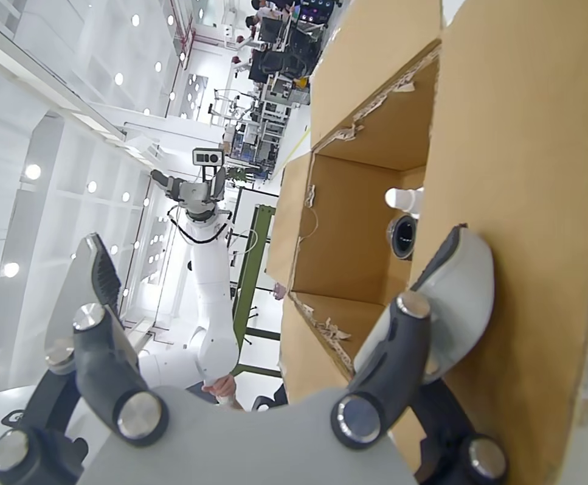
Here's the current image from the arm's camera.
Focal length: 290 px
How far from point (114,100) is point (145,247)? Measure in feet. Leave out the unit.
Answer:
11.4
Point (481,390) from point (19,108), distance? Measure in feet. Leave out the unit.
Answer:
18.5
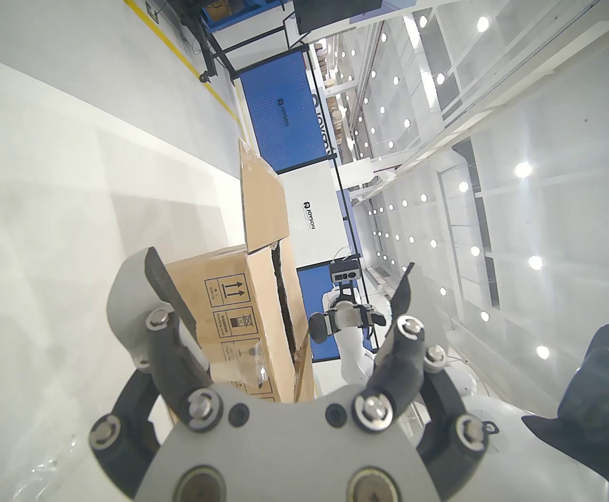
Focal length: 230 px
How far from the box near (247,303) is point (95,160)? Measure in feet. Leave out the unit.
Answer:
0.8
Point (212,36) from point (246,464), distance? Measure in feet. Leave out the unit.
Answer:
11.1
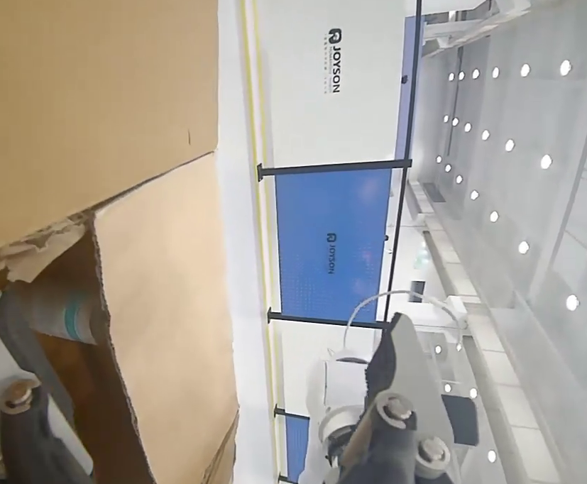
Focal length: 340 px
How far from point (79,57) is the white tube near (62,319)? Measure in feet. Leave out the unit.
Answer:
0.5
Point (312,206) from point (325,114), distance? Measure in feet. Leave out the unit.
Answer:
1.8
